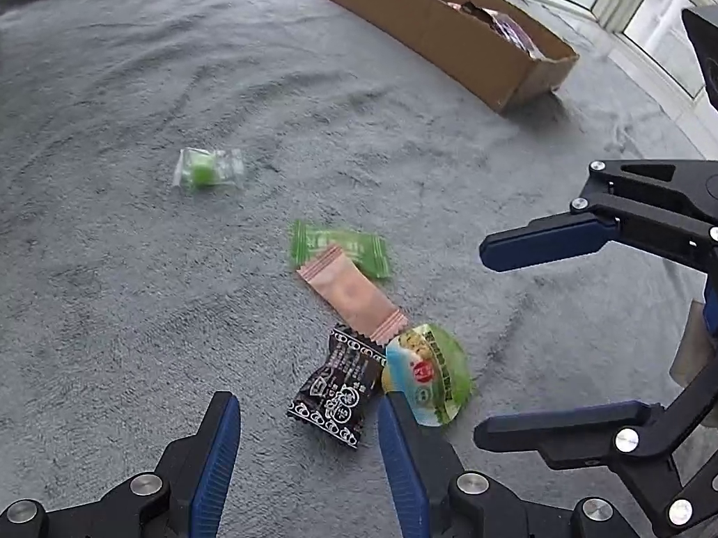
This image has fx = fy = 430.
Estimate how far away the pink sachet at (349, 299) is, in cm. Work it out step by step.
Actual span ≈ 2.1 cm
Endpoints: (336, 312), (370, 280)
Span in pixels = √((370 − 336)² + (312 − 280)²) = 47 px
Distance from the camera = focal length × actual span ÷ span in pixels = 430 × 2.1 ÷ 47 = 19.2 cm
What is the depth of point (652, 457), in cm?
8.1
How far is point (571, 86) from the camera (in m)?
0.435
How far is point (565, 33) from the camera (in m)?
0.635
